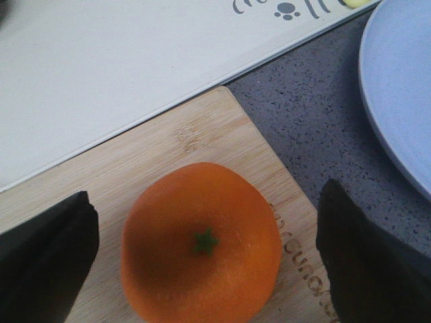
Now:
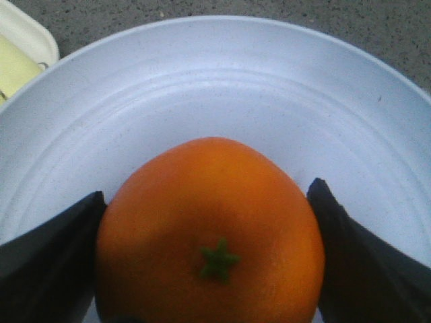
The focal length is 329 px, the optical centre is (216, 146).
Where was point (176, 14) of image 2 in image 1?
out of view
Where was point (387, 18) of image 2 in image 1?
out of view
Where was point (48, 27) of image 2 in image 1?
out of view
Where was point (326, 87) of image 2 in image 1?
out of view
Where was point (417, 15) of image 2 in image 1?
out of view
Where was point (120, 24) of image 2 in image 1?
out of view
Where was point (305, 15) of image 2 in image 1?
out of view
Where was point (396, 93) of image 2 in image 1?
out of view
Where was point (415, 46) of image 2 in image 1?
out of view
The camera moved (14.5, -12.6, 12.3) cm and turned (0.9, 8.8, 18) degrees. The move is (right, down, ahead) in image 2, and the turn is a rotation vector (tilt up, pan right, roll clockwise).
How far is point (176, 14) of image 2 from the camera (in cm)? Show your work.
In image 1: out of view, so can't triangulate
Depth by eye ≈ 21.3 cm
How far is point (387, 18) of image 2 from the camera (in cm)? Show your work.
In image 1: out of view, so can't triangulate
Depth by eye ≈ 21.1 cm
